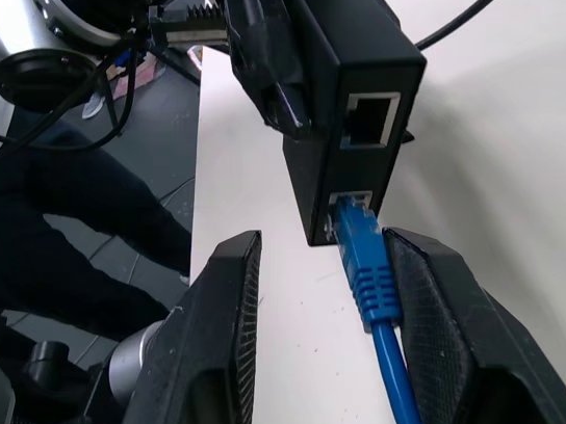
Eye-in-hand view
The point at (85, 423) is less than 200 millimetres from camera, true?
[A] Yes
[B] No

B

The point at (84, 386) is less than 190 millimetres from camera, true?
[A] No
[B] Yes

A

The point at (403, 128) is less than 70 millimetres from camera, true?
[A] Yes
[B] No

B

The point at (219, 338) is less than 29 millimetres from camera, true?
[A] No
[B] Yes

A

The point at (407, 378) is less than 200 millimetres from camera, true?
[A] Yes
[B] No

A

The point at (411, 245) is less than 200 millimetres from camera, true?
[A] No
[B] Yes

B

